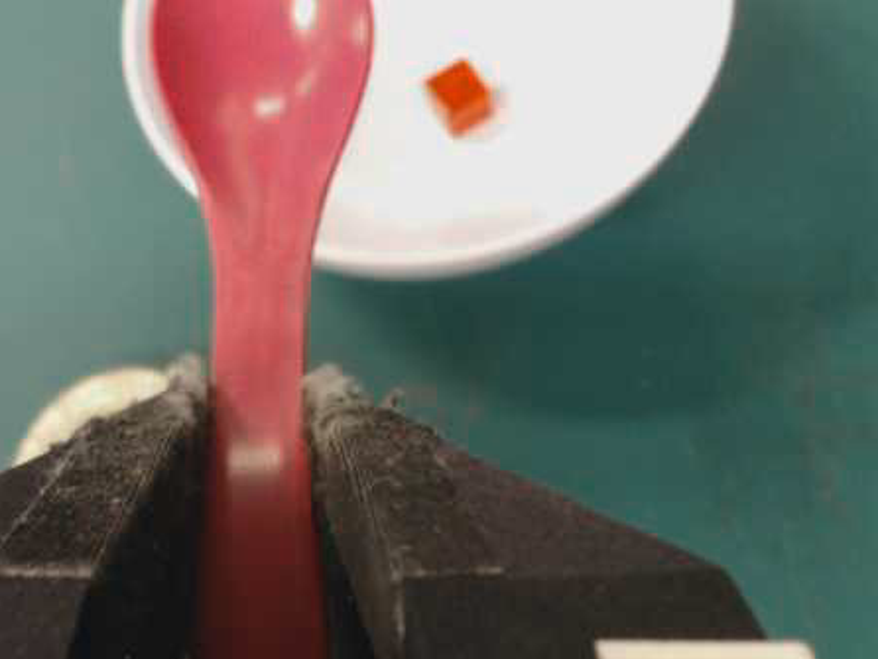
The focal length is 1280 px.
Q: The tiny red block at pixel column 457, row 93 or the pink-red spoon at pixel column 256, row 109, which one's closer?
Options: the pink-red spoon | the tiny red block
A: the pink-red spoon
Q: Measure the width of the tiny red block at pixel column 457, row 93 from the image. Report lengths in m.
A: 0.017 m.
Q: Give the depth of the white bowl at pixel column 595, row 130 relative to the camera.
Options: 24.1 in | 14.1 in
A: 14.1 in
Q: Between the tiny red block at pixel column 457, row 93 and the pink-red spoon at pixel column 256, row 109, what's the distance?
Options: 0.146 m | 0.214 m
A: 0.214 m
